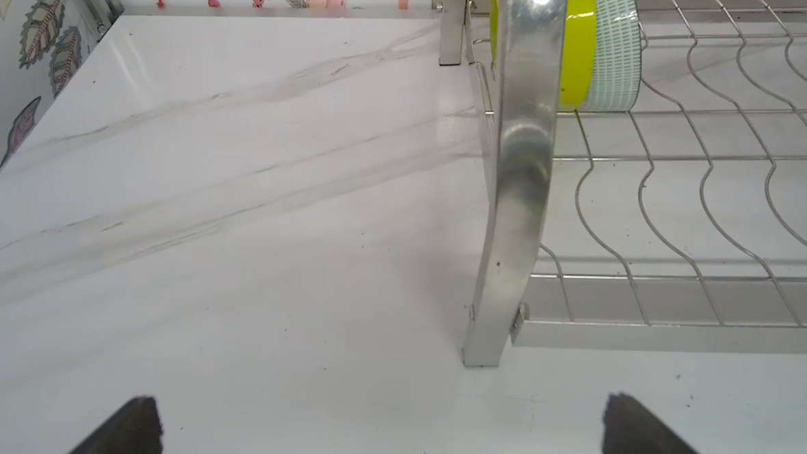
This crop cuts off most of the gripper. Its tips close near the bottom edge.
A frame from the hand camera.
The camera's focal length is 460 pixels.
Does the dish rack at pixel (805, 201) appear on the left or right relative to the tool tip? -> right
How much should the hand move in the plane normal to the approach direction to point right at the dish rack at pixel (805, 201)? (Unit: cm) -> right: 30.2, down: 7.9
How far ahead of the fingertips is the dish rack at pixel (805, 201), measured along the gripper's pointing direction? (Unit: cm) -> 21.3
